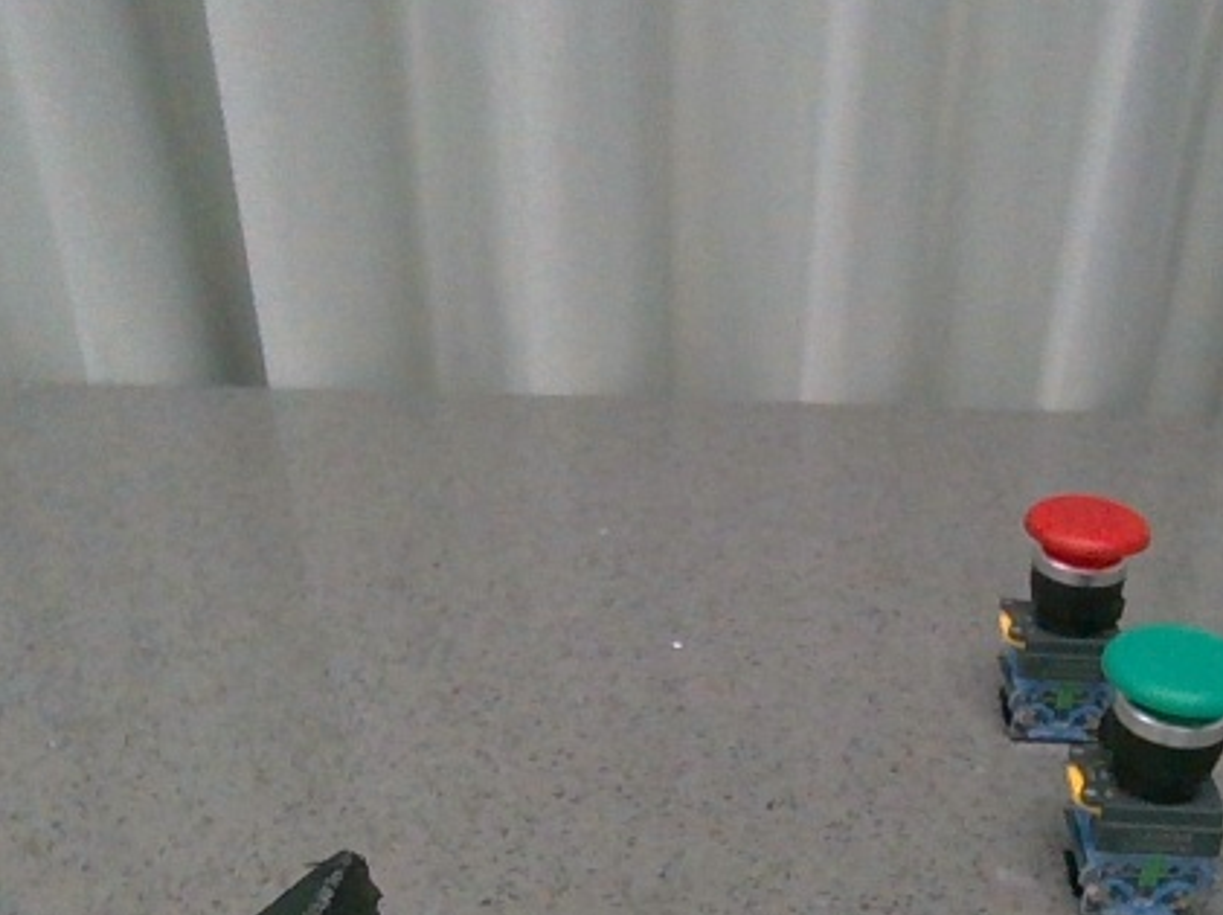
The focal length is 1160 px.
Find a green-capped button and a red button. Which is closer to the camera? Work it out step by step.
Green-capped button: at (1175, 669), depth ≈ 27.1 cm
Red button: at (1082, 530), depth ≈ 35.2 cm
Depths: 27.1 < 35.2
Closer to the camera: green-capped button
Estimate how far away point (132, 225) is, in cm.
64.2
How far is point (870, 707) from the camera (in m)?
0.392
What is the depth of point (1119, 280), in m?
0.647
